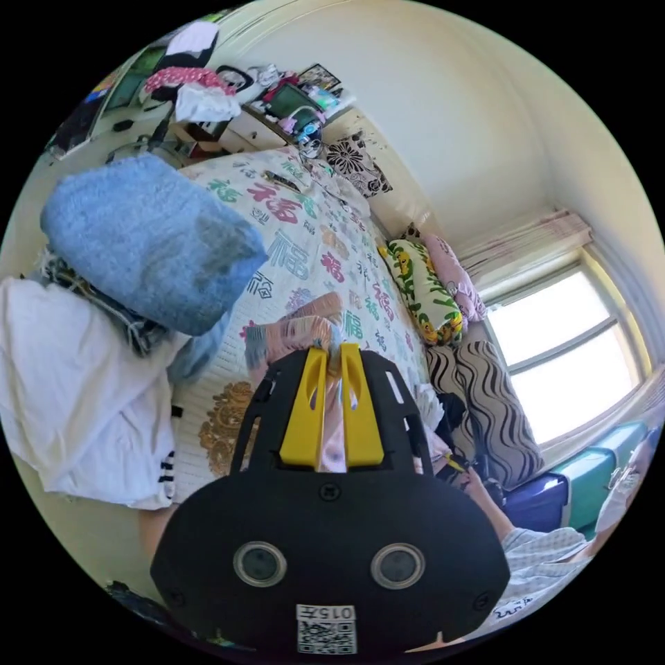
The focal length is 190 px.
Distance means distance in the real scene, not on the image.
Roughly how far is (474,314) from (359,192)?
3.717ft

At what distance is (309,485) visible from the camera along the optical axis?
47mm

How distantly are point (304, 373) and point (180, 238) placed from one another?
173 mm

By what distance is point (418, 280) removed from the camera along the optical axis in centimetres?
109.1

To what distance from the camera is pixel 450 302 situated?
0.992 m

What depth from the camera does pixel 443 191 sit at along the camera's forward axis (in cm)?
121.2

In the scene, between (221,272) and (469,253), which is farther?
(469,253)

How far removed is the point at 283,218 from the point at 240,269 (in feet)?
1.289

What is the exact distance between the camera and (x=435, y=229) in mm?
1480

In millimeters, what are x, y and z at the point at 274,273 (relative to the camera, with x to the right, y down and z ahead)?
(-119, -129, 357)

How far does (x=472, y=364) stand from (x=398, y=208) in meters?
1.307

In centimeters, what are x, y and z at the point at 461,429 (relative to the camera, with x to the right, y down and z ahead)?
(65.0, 45.8, 81.0)

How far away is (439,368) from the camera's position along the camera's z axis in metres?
1.031

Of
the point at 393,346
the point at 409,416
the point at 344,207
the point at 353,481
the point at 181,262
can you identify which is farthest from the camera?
the point at 344,207

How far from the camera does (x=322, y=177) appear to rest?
839mm

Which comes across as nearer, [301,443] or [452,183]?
[301,443]

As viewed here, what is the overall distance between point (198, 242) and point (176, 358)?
11.4 centimetres

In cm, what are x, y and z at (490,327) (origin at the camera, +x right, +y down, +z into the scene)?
(118.9, -9.1, 120.0)

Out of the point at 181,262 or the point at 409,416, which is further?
the point at 181,262

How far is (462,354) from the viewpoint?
1.034 m

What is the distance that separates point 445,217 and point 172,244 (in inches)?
78.85

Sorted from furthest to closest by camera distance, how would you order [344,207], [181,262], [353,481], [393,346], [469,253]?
[469,253] > [344,207] > [393,346] > [181,262] > [353,481]

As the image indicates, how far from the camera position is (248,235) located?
18.7cm
